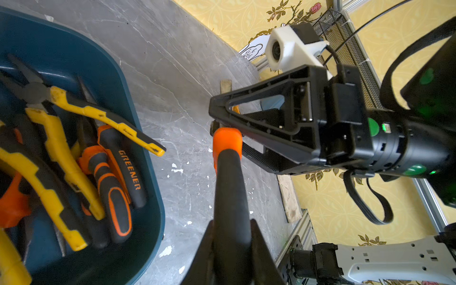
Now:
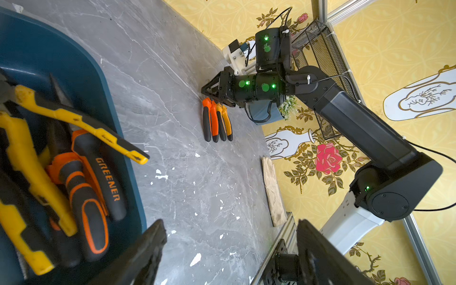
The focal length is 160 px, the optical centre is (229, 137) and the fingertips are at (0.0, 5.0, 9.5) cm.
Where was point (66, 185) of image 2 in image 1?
[94, 174]
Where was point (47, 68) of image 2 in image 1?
[75, 71]
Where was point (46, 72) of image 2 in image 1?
[74, 75]
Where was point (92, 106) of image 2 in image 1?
[114, 105]
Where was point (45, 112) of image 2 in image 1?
[75, 110]
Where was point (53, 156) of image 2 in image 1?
[83, 149]
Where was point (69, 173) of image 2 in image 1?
[96, 163]
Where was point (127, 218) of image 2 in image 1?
[147, 207]
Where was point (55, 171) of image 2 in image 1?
[84, 162]
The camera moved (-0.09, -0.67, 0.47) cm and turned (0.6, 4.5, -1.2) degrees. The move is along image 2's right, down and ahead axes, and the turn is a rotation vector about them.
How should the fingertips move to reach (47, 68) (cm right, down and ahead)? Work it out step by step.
Match in image 1: (75, 71)
Lens distortion: small
Without the rotation = (75, 71) rotated by (-0.6, -4.5, 1.2) degrees = (51, 64)
Shift in x = 51 - 47 = 4 px, too small to triangulate
Estimated depth ≈ 17.6 cm
Right of the camera ≈ -20.1 cm
Down from the camera ≈ -7.1 cm
Offset = (right, down, depth) - fingertips = (-20.1, -7.1, 17.6) - (0.0, 5.0, 9.5) = (-20.1, -12.1, 8.1) cm
Is that point where the fingertips would close? no
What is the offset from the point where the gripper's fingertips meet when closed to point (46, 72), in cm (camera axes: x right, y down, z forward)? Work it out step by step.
Match in image 1: (74, 75)
Lens distortion: small
Without the rotation = (74, 75) rotated by (-0.6, -4.5, 1.2) degrees = (50, 68)
Shift in x = 50 - 46 = 4 px, too small to triangulate
Estimated depth ≈ 17.8 cm
Right of the camera ≈ -20.5 cm
Down from the camera ≈ -6.8 cm
Offset = (right, down, depth) - fingertips = (-20.5, -6.8, 17.8) - (0.0, 5.0, 9.5) = (-20.5, -11.8, 8.3) cm
Is that point where the fingertips would close? no
